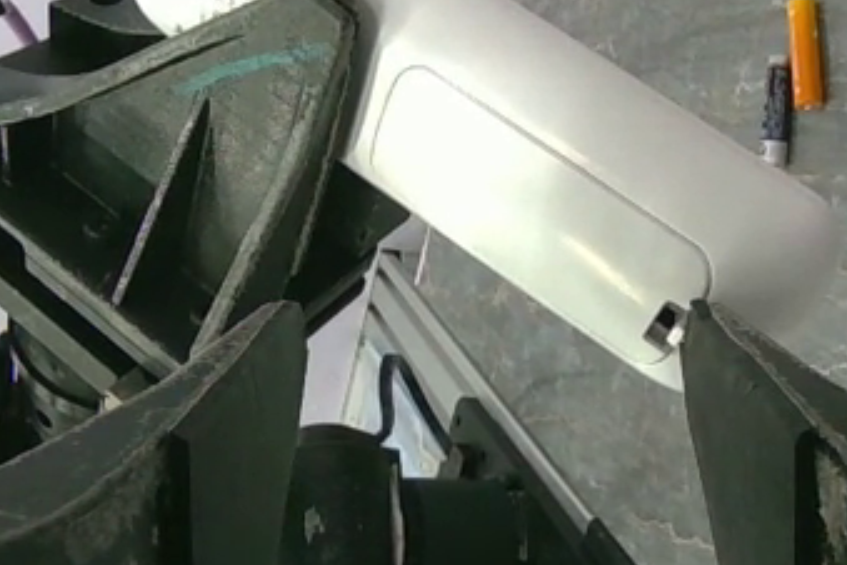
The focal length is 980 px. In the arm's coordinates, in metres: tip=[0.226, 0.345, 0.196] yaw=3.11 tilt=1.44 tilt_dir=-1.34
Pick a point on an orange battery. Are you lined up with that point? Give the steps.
Orange battery: at (800, 6)
Where the gripper would land, going straight down: (619, 342)
Error right in the image: about -0.090 m (as if seen from straight overhead; perspective puts the point's pixel right of the landing spot)
Error up in the image: about 0.167 m
Image right, in the arm's axes = (cos(yaw), sin(yaw)) = (cos(3.11), sin(3.11)) = (-1.000, 0.032)
Image up, in the arm's axes = (-sin(yaw), cos(yaw)) = (-0.032, -1.000)
Move = error right * image right + error up * image up = -0.090 * (-1.000, 0.032) + 0.167 * (-0.032, -1.000) = (0.085, -0.170) m
New position = tip + move = (0.226, 0.345) + (0.085, -0.170) = (0.311, 0.175) m
Distance to move = sqrt(0.085^2 + (-0.170)^2) = 0.190 m
Lined up (within 0.02 m)? 0.190 >= 0.02, so no
